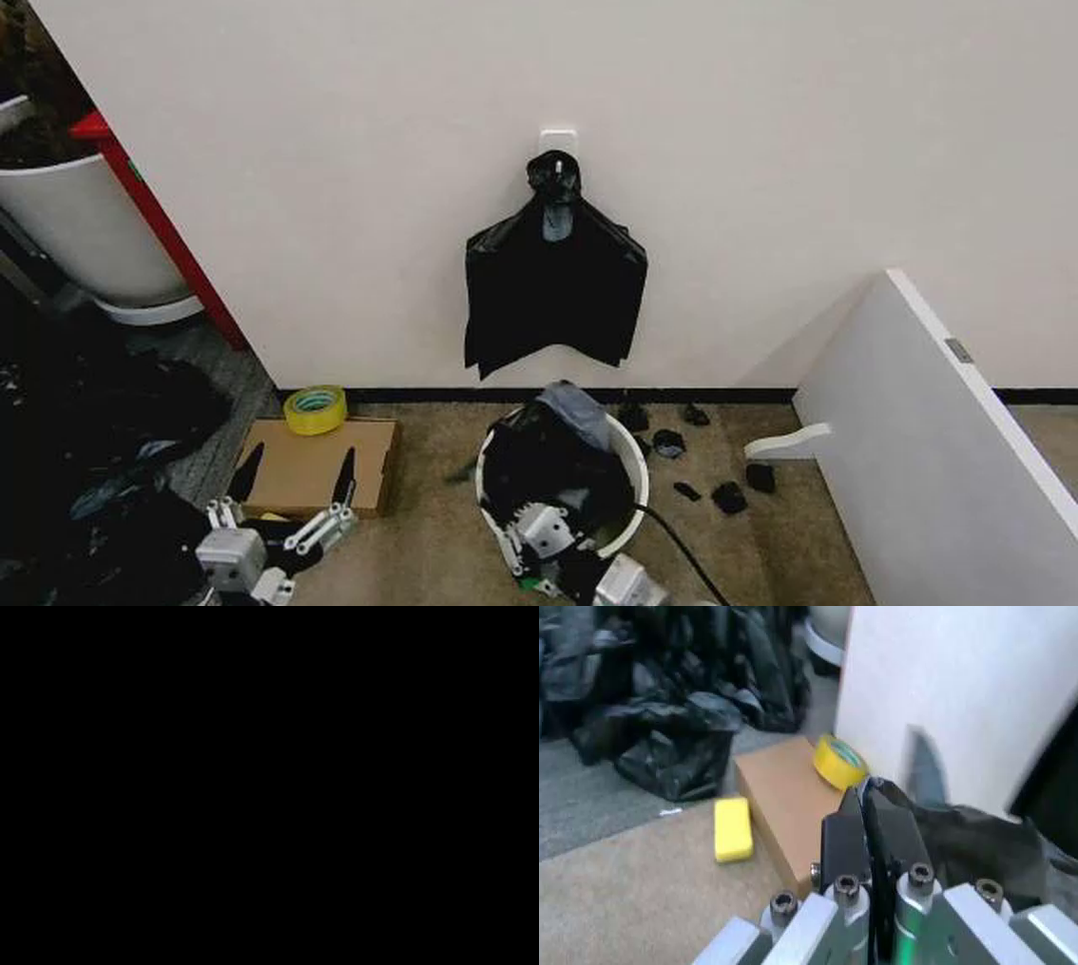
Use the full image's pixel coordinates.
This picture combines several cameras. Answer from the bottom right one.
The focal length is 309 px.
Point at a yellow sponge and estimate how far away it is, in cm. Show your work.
Pixel: (734, 829)
Endpoints: (713, 830), (751, 828)
Size in the image = √((751 - 713)² + (830 - 828)²) = 38 px
Real size ≈ 6.8 cm
Distance = focal length × real size / size in the image = 309 × 6.8 / 38 = 55.3 cm
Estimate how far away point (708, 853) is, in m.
0.561
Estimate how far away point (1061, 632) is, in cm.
37.1
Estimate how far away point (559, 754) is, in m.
0.650
